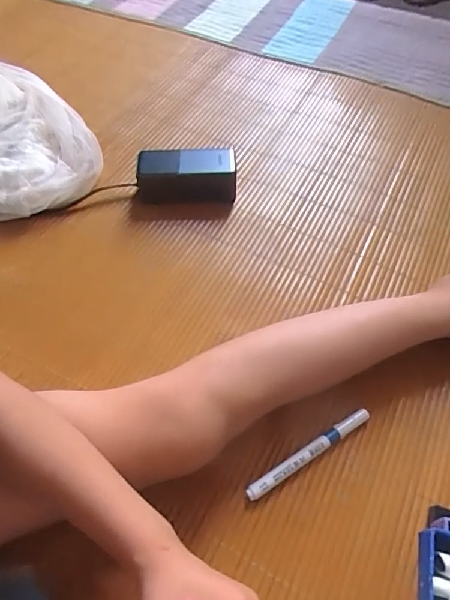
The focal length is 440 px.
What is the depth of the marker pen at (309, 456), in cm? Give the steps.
Edges: (246, 497), (368, 412)
Actual size across the view ≈ 13.7 cm
Size in pixels = √((368 − 246)² + (497 − 412)²) = 149 px
Distance = focal length × actual size ÷ size in pixels = 440 × 13.7 ÷ 149 = 40.5 cm
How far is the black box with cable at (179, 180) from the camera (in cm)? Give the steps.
Edges: (135, 176), (236, 176)
Actual size across the view ≈ 13.9 cm
Size in pixels = 236 − 135 = 101 px
Distance = focal length × actual size ÷ size in pixels = 440 × 13.9 ÷ 101 = 60.6 cm
